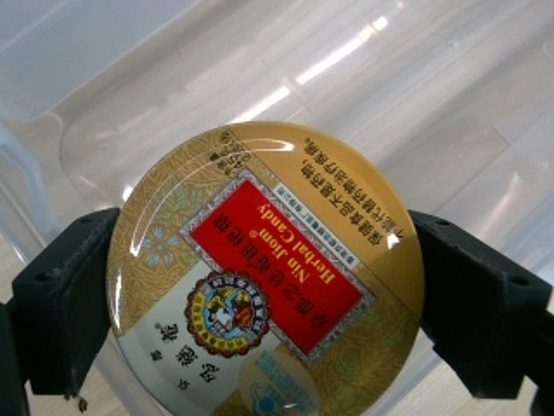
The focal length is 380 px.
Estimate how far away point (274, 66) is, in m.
0.228
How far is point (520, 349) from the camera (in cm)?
6.8
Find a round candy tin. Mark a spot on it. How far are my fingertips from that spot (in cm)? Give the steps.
Where the fingertips would meet: at (257, 233), depth ≈ 11.4 cm
Round candy tin: at (267, 273), depth ≈ 7.8 cm
Ahead = object depth - fingertip depth = 7.8 - 11.4 = -3.6 cm
Right of the fingertips ≈ -0.1 cm
Down from the fingertips ≈ 0.6 cm
Total distance = √(ahead² + right² + down²) = √((-3.6)² + (-0.1)² + 0.6²) = 3.7 cm
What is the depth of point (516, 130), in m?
0.223
